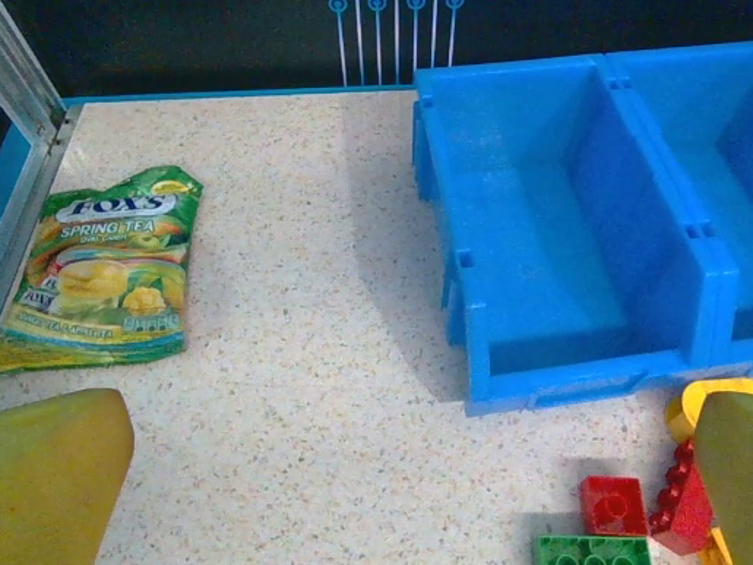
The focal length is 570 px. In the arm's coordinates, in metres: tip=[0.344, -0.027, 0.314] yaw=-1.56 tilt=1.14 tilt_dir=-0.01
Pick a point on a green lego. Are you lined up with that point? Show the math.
Green lego: at (588, 543)
Spot straight below the gripper: below the picture
Offset right in the picture ≈ 0.112 m
Offset up in the picture ≈ 0.022 m
Picture right, in the arm's axes = (cos(yaw), sin(yaw)) = (cos(-1.56), sin(-1.56)) = (0.011, -1.000)
Picture up, in the arm's axes = (-sin(yaw), cos(yaw)) = (1.000, 0.011)
Move = offset right · picture right + offset up · picture up = 0.112 · (0.011, -1.000) + 0.022 · (1.000, 0.011) = (0.023, -0.112) m
Goal = tip + move = (0.344, -0.027) + (0.023, -0.112) = (0.367, -0.139) m
Distance to move = √(0.023² + (-0.112)²) = 0.114 m
Lined up (within 0.02 m)? 0.114 ≥ 0.02, so no
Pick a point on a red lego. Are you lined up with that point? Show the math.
Red lego: at (611, 499)
Spot straight below the gripper: below the picture
Offset right in the picture ≈ 0.130 m
Offset up in the picture ≈ 0.046 m
Picture right, in the arm's axes = (cos(yaw), sin(yaw)) = (cos(-1.56), sin(-1.56)) = (0.011, -1.000)
Picture up, in the arm's axes = (-sin(yaw), cos(yaw)) = (1.000, 0.011)
Move = offset right · picture right + offset up · picture up = 0.130 · (0.011, -1.000) + 0.046 · (1.000, 0.011) = (0.047, -0.129) m
Goal = tip + move = (0.344, -0.027) + (0.047, -0.129) = (0.391, -0.156) m
Distance to move = √(0.047² + (-0.129)²) = 0.137 m
Lined up (within 0.02 m)? 0.137 ≥ 0.02, so no
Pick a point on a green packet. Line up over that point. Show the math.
Green packet: at (98, 300)
Spot straight below the gripper: below the picture
Offset right in the picture ≈ -0.221 m
Offset up in the picture ≈ 0.172 m
Picture right, in the arm's axes = (cos(yaw), sin(yaw)) = (cos(-1.56), sin(-1.56)) = (0.011, -1.000)
Picture up, in the arm's axes = (-sin(yaw), cos(yaw)) = (1.000, 0.011)
Move = offset right · picture right + offset up · picture up = -0.221 · (0.011, -1.000) + 0.172 · (1.000, 0.011) = (0.170, 0.223) m
Goal = tip + move = (0.344, -0.027) + (0.170, 0.223) = (0.514, 0.196) m
Distance to move = √(0.170² + 0.223²) = 0.280 m
Lined up already (within 0.02 m)? 0.280 ≥ 0.02, so no
